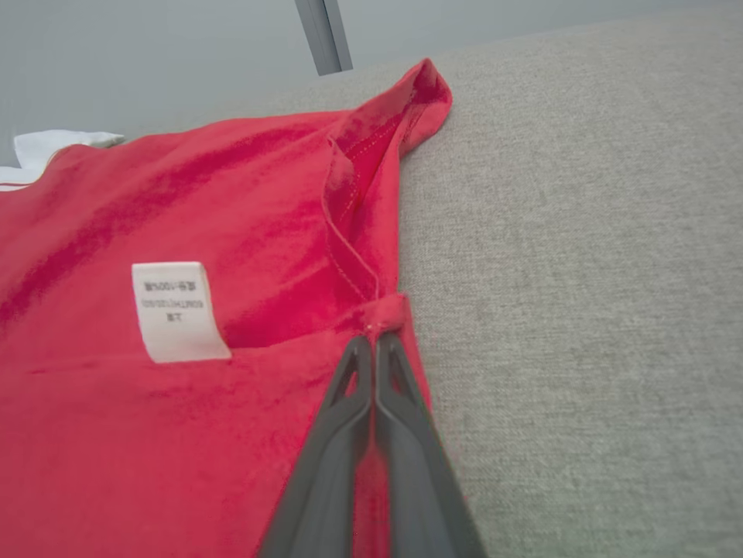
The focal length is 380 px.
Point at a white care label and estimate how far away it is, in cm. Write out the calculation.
Pixel: (181, 335)
Edges: (139, 317), (211, 306)
Size in the image = sqrt((211 - 139)**2 + (317 - 306)**2) = 73 px
Physical size ~ 2.2 cm
Depth = focal length * physical size / size in the image = 380 * 2.2 / 73 = 11.5 cm
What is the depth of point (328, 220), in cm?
15.0
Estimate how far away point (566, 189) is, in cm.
15.7
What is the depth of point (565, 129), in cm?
18.3
